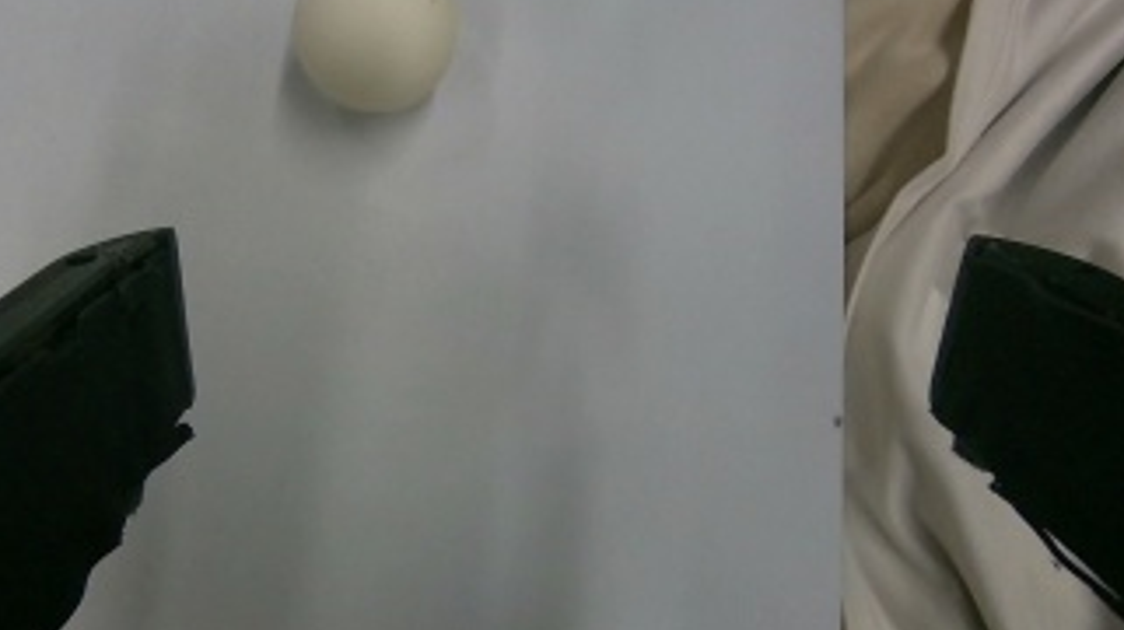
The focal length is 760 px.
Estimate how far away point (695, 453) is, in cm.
19.1
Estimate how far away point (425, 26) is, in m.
0.178
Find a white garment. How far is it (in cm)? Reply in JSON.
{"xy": [1087, 166], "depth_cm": 22.8}
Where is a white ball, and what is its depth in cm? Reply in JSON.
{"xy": [372, 12], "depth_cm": 17.2}
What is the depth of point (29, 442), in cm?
6.4
